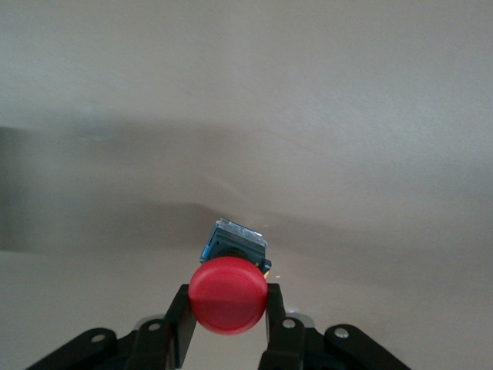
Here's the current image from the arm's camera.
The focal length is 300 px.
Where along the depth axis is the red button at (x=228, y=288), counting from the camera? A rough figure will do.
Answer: Somewhere near 6 inches.
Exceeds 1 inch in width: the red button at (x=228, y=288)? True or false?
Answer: True
